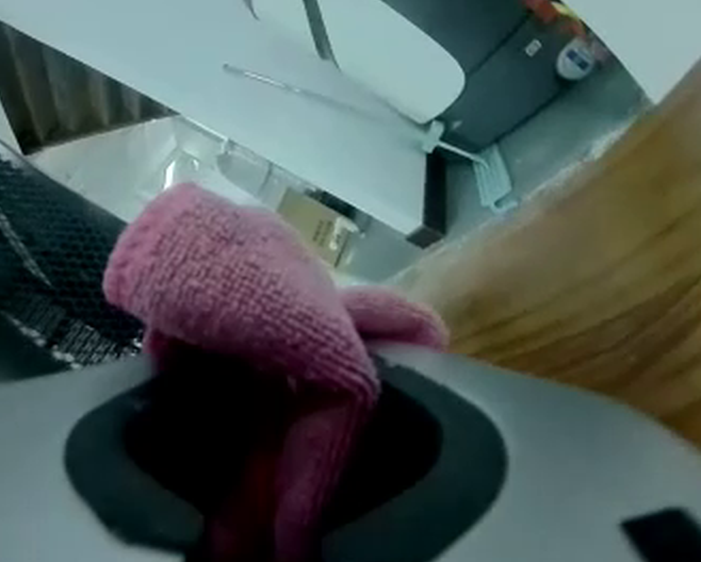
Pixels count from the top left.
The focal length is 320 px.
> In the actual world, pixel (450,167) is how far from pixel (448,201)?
154mm
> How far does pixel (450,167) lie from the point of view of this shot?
1236mm
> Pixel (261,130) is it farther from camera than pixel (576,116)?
Yes
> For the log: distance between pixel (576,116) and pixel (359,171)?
700mm
